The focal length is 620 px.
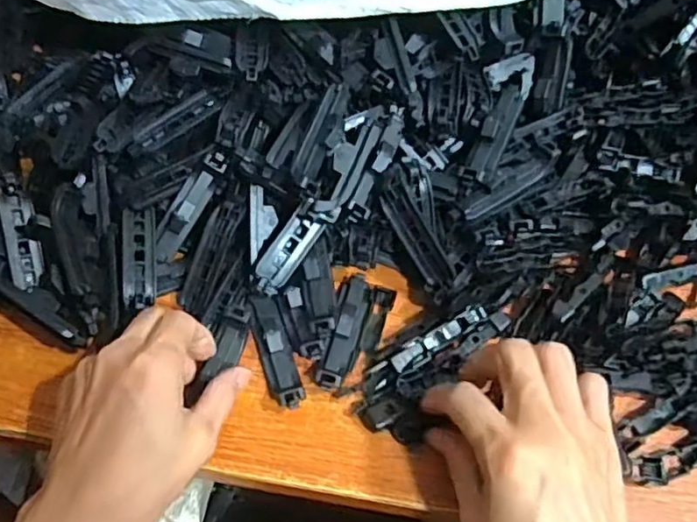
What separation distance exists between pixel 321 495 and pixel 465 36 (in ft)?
0.859

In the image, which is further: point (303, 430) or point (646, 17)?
point (646, 17)

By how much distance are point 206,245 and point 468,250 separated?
0.507ft

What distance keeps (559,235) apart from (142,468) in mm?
267

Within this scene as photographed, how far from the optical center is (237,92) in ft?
1.220

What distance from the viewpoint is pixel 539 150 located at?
0.379 meters

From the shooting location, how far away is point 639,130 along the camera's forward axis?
0.408m

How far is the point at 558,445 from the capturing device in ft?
0.883

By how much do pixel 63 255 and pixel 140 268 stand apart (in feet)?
0.138

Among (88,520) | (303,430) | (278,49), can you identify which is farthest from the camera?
(278,49)

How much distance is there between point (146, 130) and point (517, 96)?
220mm

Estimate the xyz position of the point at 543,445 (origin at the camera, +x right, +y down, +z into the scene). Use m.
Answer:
(0.078, 0.075, 0.266)

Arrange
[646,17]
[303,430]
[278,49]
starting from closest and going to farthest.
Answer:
[303,430] < [278,49] < [646,17]

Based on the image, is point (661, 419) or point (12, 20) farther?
point (12, 20)

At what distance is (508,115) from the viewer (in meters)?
0.372

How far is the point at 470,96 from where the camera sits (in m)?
0.370

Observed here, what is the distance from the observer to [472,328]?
1.174ft

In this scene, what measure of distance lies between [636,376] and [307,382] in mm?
175

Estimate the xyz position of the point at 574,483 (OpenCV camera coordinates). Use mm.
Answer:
(90, 90, 266)

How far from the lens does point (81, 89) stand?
0.390 meters

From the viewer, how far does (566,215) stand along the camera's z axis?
1.322 feet

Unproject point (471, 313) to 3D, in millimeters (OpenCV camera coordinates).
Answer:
(67, 30, 361)

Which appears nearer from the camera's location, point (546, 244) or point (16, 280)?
point (16, 280)
